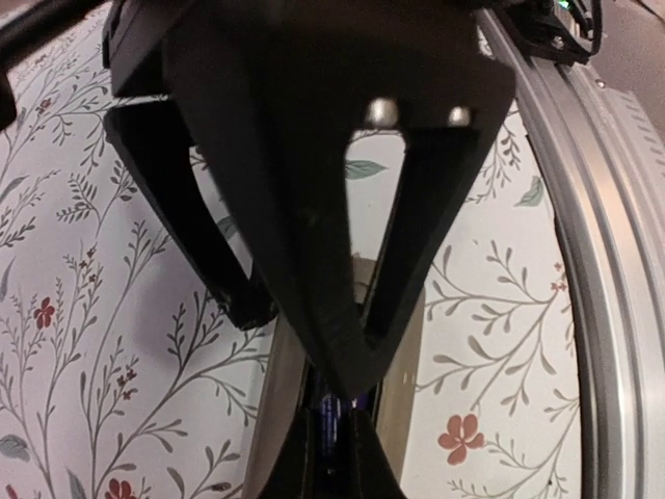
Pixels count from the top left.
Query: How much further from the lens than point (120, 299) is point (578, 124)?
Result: 53 mm
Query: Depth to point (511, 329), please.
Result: 129 mm
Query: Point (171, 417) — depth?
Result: 112 mm
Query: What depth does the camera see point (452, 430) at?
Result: 113 mm
